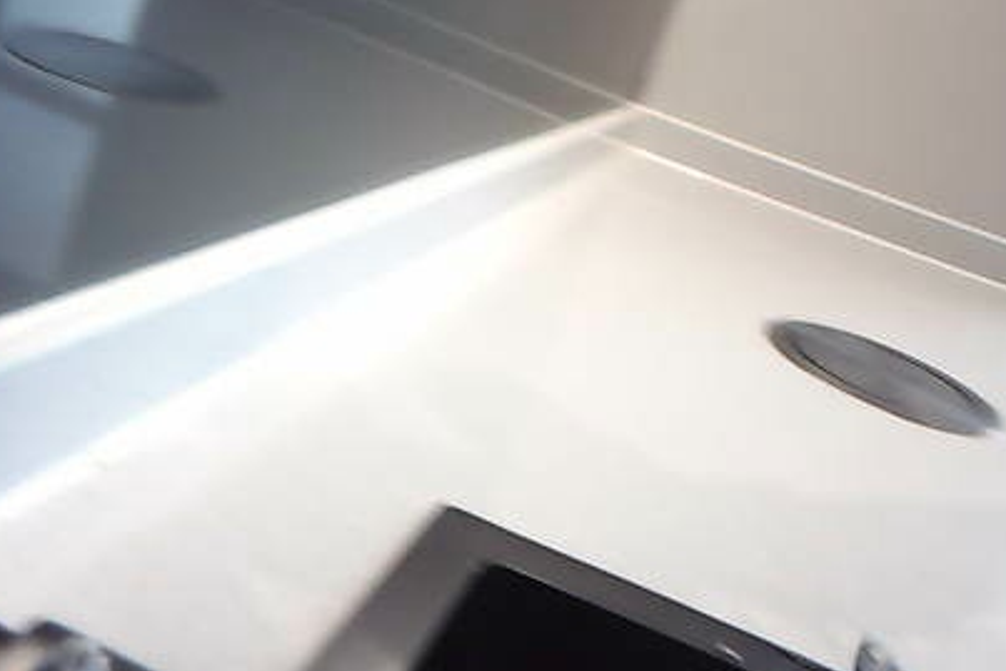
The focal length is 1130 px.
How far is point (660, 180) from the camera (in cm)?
119.3
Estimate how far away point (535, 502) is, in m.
0.44
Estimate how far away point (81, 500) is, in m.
0.35
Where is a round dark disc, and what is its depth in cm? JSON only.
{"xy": [884, 377], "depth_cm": 75.7}
